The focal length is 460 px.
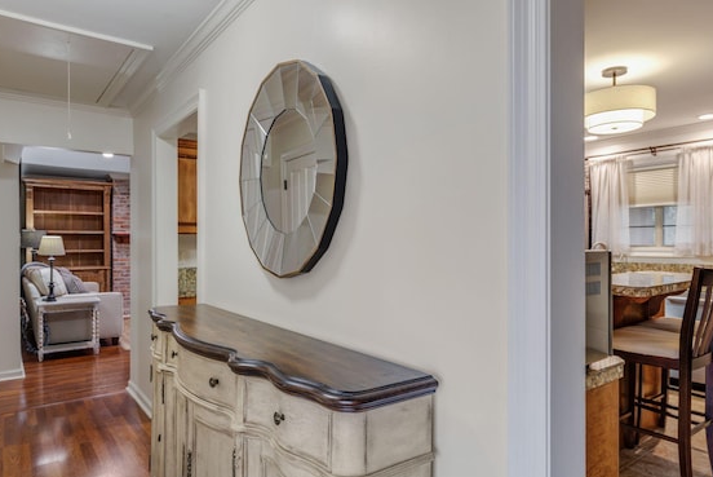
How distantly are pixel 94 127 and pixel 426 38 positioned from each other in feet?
12.6

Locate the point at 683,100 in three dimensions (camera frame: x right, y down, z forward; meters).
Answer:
(2.71, -1.14, 3.70)

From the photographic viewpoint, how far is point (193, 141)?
387 centimetres

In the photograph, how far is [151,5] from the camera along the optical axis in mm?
2340

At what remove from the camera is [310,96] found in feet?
5.51

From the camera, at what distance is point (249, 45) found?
2.20 metres

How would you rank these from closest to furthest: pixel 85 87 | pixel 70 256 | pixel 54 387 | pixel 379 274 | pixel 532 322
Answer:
pixel 532 322, pixel 379 274, pixel 85 87, pixel 54 387, pixel 70 256

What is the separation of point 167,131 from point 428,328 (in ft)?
9.07

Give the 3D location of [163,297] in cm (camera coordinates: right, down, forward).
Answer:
(-141, 44, 341)

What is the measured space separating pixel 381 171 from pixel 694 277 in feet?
5.91

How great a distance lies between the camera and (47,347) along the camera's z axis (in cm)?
545

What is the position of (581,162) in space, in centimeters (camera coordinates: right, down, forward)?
(54, -18, 107)

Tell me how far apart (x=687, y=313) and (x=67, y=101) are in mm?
4639

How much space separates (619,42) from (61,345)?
20.6 ft

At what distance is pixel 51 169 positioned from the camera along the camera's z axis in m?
8.01

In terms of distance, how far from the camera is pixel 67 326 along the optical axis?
5.55 meters

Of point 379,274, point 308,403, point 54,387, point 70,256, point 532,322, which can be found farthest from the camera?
point 70,256

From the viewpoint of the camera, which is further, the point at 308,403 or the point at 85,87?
the point at 85,87

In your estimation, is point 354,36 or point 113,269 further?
point 113,269

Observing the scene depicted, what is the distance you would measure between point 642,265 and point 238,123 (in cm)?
453

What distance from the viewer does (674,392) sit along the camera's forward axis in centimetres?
377

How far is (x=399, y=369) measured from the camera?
1.27 m

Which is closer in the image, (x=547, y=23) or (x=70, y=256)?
(x=547, y=23)
